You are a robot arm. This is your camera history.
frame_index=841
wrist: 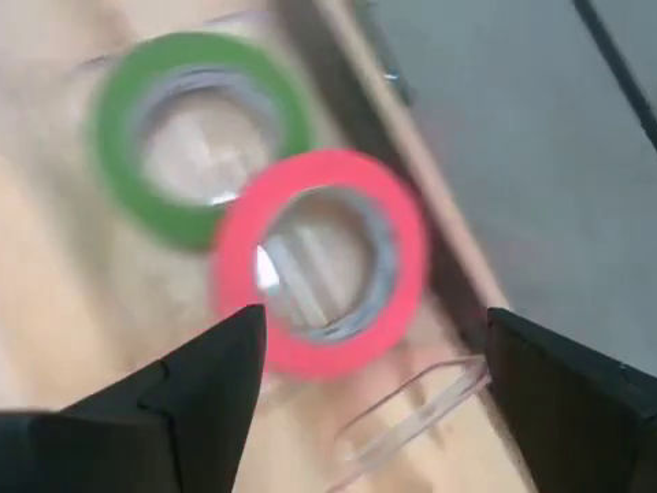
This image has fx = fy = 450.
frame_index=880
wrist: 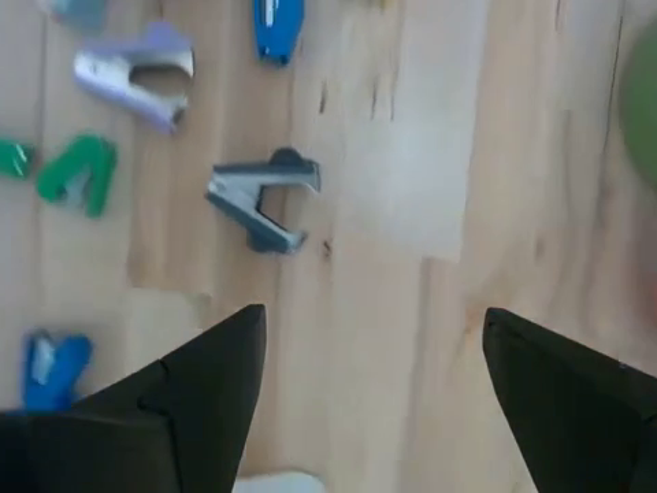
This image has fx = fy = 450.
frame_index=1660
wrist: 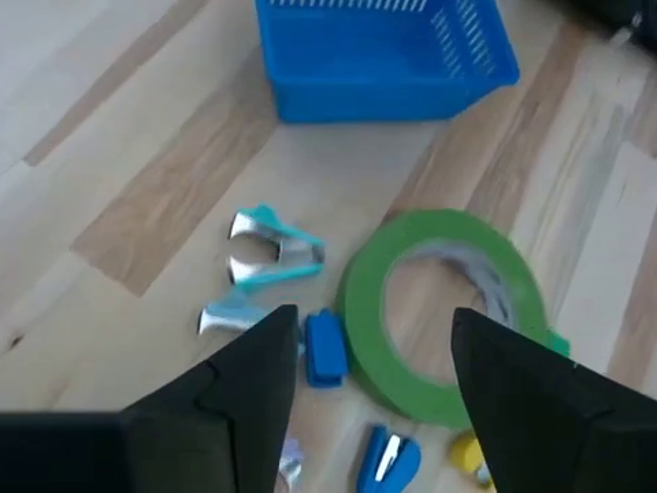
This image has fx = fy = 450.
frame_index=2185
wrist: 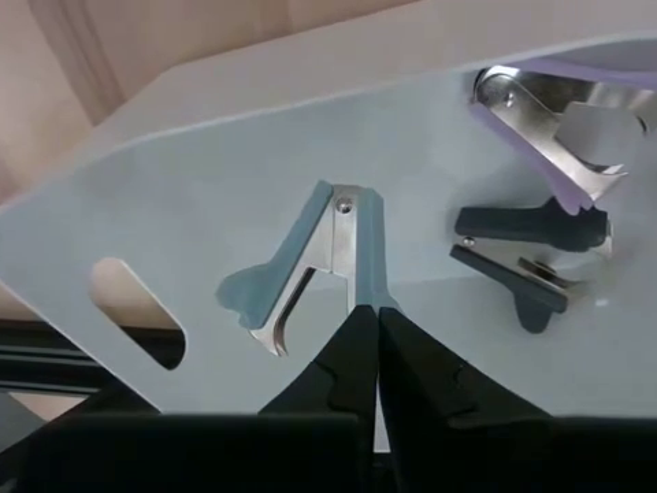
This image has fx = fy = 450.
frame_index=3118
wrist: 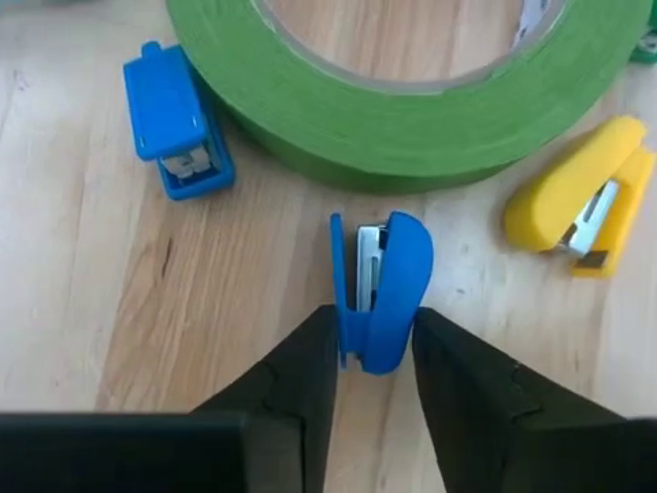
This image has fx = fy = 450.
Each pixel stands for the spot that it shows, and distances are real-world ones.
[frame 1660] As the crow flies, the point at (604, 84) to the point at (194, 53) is 32.3 cm.
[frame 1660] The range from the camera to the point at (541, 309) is 25.5 cm.
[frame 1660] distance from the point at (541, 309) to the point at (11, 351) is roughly 28.0 cm
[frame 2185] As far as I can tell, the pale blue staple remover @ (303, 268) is 13.1 cm from the camera.
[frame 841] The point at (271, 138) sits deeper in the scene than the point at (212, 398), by 20.3 cm.
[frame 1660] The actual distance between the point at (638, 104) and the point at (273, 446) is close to 41.8 cm.
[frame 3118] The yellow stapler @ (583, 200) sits 10.6 cm from the camera.
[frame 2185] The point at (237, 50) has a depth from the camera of 14.6 cm.
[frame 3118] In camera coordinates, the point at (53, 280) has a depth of 12.2 cm.
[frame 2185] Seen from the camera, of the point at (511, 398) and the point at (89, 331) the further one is the point at (89, 331).
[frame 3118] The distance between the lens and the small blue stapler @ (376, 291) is 10.6 cm.
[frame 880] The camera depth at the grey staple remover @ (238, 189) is 21.6 cm.
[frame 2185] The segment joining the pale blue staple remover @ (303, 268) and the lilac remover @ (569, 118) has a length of 9.4 cm.
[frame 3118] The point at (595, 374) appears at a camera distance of 11.8 cm.
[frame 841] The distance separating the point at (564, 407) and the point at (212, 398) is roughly 5.9 cm.
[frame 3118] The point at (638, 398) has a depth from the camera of 11.8 cm.
